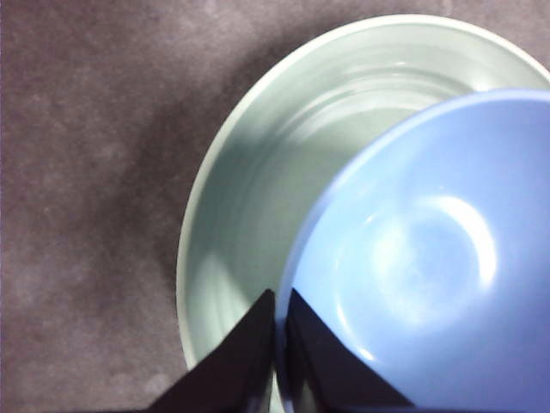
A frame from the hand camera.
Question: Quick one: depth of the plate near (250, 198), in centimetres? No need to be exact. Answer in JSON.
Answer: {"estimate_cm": 15}

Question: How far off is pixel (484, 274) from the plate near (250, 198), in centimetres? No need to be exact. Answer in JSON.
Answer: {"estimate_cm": 10}

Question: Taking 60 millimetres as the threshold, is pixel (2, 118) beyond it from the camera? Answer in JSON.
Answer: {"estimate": true}

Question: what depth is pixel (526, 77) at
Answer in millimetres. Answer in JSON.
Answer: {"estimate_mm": 171}

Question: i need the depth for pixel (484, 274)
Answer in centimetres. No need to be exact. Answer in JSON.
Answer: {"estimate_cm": 17}

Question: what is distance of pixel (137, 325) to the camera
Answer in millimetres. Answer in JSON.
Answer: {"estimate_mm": 149}

